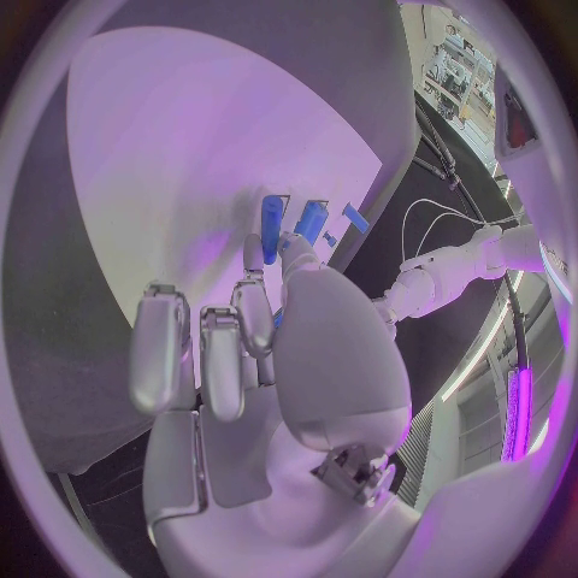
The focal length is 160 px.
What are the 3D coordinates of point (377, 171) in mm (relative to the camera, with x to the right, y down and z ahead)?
(185, -183, 256)

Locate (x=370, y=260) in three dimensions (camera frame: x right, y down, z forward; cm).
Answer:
(42.7, -10.8, 72.6)

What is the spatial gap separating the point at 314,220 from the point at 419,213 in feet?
2.302

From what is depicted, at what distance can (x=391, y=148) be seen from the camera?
241 mm

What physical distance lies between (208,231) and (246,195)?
0.111ft

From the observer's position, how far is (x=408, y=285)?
29.7 cm

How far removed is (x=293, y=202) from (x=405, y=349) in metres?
1.059

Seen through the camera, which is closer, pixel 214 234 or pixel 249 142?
pixel 249 142

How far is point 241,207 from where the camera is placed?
0.113 metres

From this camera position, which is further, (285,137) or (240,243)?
(240,243)

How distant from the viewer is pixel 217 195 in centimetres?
9.2

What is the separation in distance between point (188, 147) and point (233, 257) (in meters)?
0.087

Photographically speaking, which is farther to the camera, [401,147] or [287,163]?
[401,147]

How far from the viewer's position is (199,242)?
0.104 m

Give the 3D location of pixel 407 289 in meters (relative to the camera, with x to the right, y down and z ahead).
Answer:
(0.276, 0.003, 0.298)

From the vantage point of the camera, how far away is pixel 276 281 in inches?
9.54

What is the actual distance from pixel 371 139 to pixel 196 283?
0.853 ft

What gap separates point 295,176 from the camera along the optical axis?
0.129 meters

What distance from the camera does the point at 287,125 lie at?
0.090 meters

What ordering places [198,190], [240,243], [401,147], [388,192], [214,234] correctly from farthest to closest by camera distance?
1. [388,192]
2. [401,147]
3. [240,243]
4. [214,234]
5. [198,190]

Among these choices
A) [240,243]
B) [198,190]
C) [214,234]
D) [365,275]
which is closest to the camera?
[198,190]

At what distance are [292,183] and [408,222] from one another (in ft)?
2.339

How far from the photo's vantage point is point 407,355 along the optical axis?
2.640 ft
